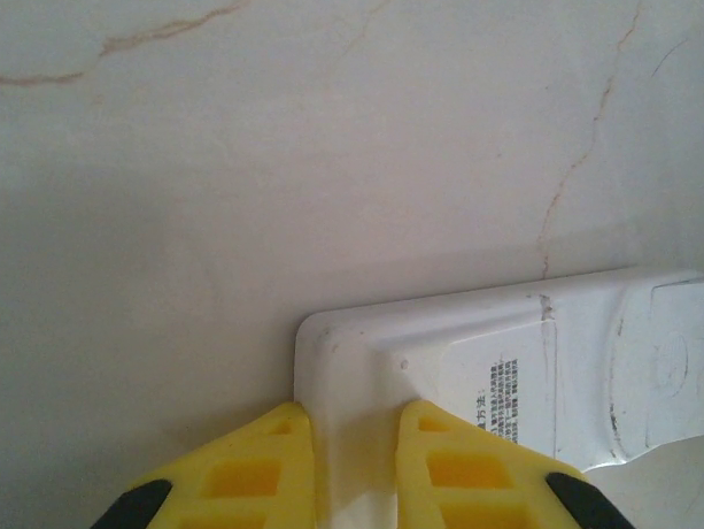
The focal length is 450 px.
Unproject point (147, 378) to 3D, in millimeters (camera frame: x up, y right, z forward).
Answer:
(-20, -36, 80)

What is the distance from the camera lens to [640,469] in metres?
0.173

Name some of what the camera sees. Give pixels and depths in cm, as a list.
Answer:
- remote control (523, 377): 10.8 cm

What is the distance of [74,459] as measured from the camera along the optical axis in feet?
0.246

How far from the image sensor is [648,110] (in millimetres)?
159

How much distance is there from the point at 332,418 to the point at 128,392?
0.036 metres

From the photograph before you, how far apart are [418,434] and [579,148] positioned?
0.355 ft

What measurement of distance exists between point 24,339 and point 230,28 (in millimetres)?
64

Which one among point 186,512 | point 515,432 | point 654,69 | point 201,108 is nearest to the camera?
point 186,512

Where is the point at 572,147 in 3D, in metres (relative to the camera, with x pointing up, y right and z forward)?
(0.036, 0.068, 0.138)

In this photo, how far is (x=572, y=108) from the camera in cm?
13.7

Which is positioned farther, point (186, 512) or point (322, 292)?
point (322, 292)

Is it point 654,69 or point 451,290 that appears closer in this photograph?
point 451,290

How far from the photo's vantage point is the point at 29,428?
71 millimetres

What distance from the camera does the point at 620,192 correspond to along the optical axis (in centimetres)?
15.3

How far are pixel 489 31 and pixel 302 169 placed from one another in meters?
0.067

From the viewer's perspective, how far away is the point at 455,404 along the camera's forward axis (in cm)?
9.7

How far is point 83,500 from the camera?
3.00 inches
